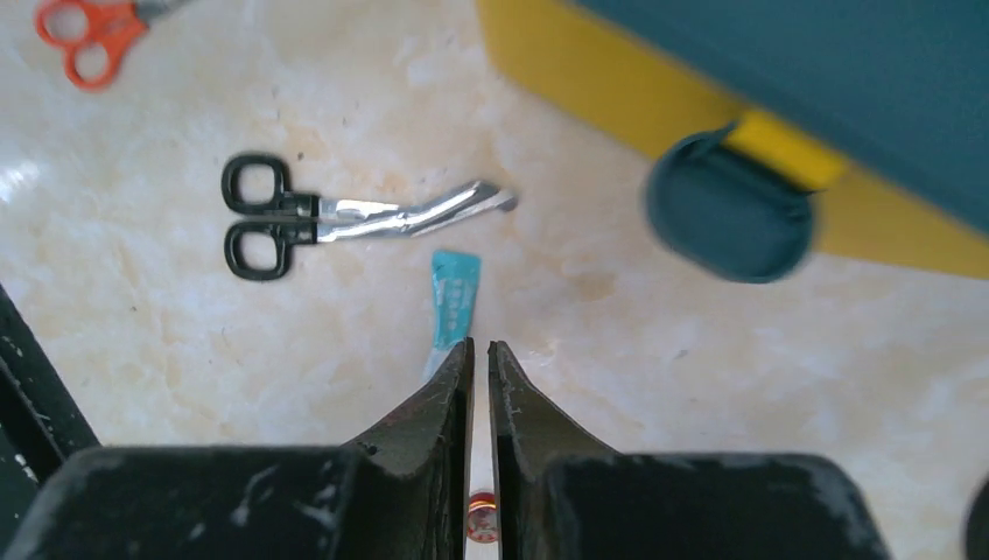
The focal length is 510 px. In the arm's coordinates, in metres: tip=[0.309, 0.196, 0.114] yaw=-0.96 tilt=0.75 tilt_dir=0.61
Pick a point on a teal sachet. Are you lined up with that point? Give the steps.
Teal sachet: pixel (451, 296)
Going straight down, the gripper lands at: (485, 297)
Error right in the image ≈ -0.017 m
Error up in the image ≈ 0.000 m
Image right, in the arm's axes = (cos(yaw), sin(yaw)) = (cos(-0.96), sin(-0.96)) = (0.574, -0.819)
Image up, in the arm's axes = (-sin(yaw), cos(yaw)) = (0.819, 0.574)
Move = error right × image right + error up × image up = -0.017 × (0.574, -0.819) + 0.000 × (0.819, 0.574) = (-0.010, 0.014) m
Goal = tip + move = (0.309, 0.196) + (-0.010, 0.014) = (0.299, 0.210) m
Length of the move = √((-0.010)² + 0.014²) = 0.017 m
Lined up (within 0.02 m)? 0.017 < 0.02, so yes
